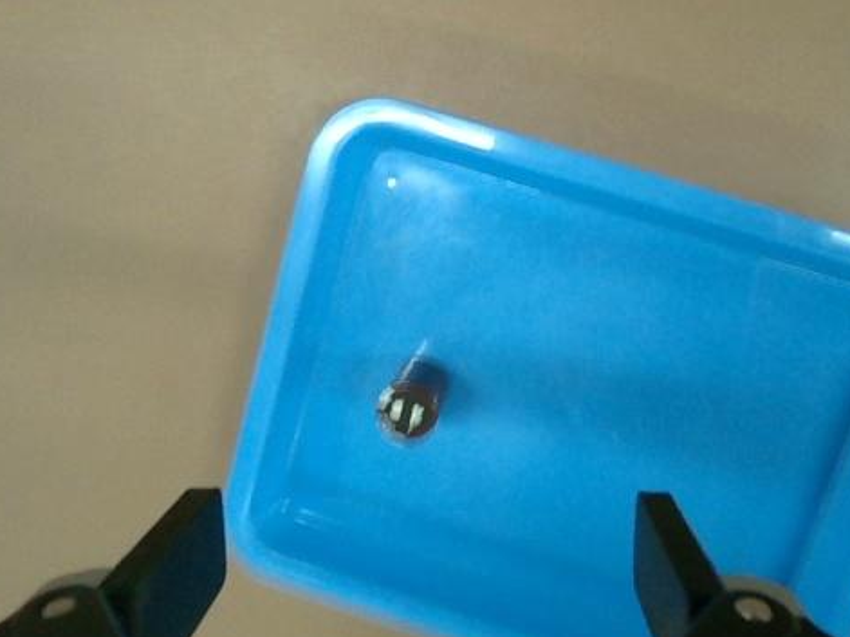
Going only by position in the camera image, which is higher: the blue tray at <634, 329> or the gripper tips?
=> The blue tray at <634, 329>
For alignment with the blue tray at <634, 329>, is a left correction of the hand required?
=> Nope
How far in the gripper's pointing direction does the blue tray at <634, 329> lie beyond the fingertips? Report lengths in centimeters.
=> 20.7 cm
